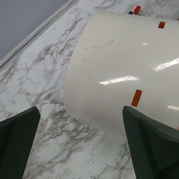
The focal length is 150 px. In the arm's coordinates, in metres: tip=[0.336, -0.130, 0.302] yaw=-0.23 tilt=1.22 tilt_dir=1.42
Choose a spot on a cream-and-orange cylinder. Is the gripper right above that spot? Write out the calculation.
Cream-and-orange cylinder: at (135, 63)
Spot straight below the gripper: (95, 121)
Offset right in the picture ≈ 0.063 m
Offset up in the picture ≈ 0.064 m
Picture right, in the arm's axes = (cos(yaw), sin(yaw)) = (cos(-0.23), sin(-0.23)) = (0.974, -0.228)
Picture up, in the arm's axes = (-sin(yaw), cos(yaw)) = (0.228, 0.974)
Move = offset right × picture right + offset up × picture up = 0.063 × (0.974, -0.228) + 0.064 × (0.228, 0.974) = (0.076, 0.048) m
New position = tip + move = (0.336, -0.130) + (0.076, 0.048) = (0.412, -0.082) m
Distance to move = √(0.076² + 0.048²) = 0.090 m
Lined up (within 0.02 m)? 0.090 ≥ 0.02, so no
